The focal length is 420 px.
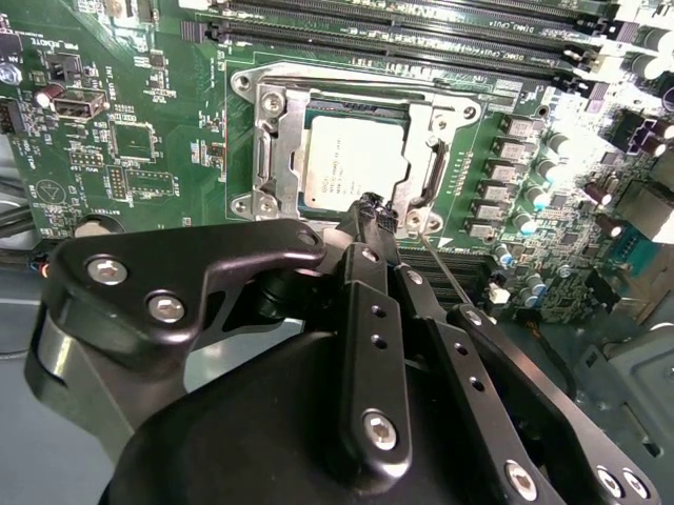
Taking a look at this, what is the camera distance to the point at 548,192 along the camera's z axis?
197 millimetres

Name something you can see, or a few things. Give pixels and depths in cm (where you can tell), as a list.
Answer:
- thin locking lever (441, 268)
- cpu cover (276, 157): 17.5 cm
- green motherboard (137, 137): 17.4 cm

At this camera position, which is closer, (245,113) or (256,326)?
(256,326)

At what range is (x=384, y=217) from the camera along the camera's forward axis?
14.7 cm

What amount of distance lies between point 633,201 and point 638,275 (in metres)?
0.045

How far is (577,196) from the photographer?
7.98 inches

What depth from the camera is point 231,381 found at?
70 millimetres

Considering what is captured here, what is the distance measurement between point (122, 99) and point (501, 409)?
17.1cm

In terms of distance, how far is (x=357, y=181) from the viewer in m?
0.183

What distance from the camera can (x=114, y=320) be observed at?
66 mm

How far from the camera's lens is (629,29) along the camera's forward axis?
0.144 m

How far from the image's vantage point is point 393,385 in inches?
2.89

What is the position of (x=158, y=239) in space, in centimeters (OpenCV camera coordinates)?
(-3.7, -0.2, 8.6)

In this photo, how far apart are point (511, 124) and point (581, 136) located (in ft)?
0.124

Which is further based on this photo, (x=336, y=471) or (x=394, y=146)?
(x=394, y=146)

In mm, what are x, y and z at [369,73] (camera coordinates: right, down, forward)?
(13, -69, 162)

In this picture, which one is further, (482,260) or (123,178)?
(482,260)

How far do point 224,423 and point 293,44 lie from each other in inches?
5.46
